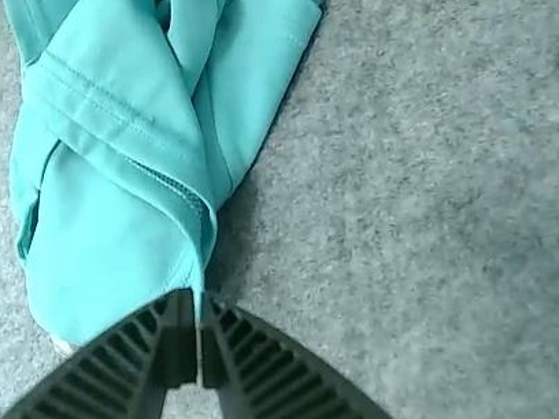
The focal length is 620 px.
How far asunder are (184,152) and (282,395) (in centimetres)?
15.7

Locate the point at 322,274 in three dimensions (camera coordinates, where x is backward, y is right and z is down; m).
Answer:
(-0.226, 0.016, 0.024)

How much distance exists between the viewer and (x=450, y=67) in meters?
0.223

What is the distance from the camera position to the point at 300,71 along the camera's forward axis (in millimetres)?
257

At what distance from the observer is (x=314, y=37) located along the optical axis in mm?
258

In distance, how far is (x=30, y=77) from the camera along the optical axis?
0.912 feet

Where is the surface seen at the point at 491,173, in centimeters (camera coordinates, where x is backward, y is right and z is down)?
(-20.5, 6.8, -1.2)

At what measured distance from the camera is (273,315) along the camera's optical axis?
0.761 ft

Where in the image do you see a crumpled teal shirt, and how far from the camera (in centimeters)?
(139, 132), 24.6 centimeters

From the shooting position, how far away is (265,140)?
0.845ft

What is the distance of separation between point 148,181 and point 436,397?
0.127m

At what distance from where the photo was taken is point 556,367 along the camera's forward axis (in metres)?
0.180

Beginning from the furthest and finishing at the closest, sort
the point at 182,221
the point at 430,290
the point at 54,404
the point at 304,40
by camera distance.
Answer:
the point at 304,40, the point at 182,221, the point at 430,290, the point at 54,404

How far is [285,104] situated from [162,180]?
6.1cm

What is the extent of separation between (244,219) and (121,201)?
0.050 m

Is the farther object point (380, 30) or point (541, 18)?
point (380, 30)

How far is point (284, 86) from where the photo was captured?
0.832 ft

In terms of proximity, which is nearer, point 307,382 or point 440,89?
point 307,382
